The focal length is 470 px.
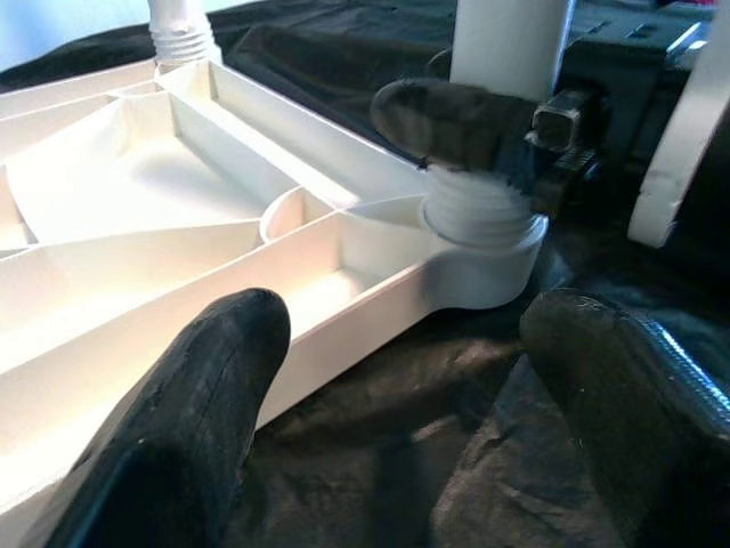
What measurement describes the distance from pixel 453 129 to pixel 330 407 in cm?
10.1

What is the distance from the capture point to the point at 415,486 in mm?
141

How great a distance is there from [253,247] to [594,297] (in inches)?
5.91

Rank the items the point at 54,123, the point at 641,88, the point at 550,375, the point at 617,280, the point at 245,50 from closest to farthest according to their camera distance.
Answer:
the point at 550,375 → the point at 641,88 → the point at 617,280 → the point at 54,123 → the point at 245,50

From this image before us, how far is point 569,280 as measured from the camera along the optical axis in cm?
20.3

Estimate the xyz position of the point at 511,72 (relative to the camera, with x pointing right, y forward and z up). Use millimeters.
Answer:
(42, 138, 60)

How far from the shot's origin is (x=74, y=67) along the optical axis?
399 mm

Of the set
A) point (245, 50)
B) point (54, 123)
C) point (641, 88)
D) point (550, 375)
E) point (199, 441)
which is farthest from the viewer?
point (245, 50)

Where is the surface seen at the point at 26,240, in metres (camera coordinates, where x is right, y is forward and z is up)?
(-0.164, 0.222, 0.016)

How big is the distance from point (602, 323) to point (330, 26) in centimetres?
52.0

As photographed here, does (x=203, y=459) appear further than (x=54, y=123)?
No

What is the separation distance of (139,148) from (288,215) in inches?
5.99

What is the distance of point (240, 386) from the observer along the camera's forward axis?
74 mm

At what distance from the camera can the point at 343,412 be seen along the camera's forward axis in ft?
0.531

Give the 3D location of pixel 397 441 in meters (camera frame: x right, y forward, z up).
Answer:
(0.009, 0.153, -0.055)

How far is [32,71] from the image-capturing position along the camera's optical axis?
15.59 inches

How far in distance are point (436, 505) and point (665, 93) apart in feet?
0.431

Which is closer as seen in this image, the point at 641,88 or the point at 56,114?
the point at 641,88

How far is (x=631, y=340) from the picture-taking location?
70 mm

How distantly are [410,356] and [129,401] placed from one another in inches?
5.01

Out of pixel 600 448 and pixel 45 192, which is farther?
pixel 45 192

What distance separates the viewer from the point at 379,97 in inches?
6.13

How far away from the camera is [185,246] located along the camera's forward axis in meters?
0.196
